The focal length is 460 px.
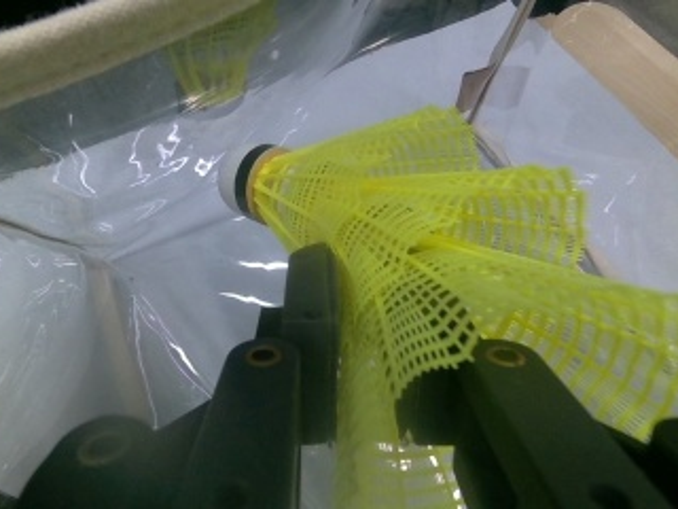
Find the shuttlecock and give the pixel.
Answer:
(458, 244)

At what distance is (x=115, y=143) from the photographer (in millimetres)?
281

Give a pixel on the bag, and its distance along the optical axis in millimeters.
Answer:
(130, 168), 274 millimeters

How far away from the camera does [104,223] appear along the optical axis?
255mm

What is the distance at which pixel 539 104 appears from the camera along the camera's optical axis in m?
0.312

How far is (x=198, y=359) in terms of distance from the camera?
8.71 inches

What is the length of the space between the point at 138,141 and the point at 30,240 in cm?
8.6

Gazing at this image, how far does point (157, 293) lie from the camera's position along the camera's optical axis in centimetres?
23.7

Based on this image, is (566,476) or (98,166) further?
(98,166)

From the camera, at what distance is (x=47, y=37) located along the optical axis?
55mm

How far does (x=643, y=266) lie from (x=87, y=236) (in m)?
0.307

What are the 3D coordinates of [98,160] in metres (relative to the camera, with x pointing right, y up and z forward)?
(-0.148, 0.058, 0.276)

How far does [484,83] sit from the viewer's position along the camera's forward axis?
0.849ft

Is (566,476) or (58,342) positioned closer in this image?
(566,476)

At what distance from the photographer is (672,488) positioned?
5.6cm

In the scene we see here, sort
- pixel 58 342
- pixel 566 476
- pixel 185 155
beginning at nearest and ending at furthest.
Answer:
pixel 566 476 → pixel 58 342 → pixel 185 155

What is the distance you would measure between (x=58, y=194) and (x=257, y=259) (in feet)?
0.418

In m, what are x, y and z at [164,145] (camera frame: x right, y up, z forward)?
(-0.109, 0.068, 0.282)

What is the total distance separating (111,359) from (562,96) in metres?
0.321
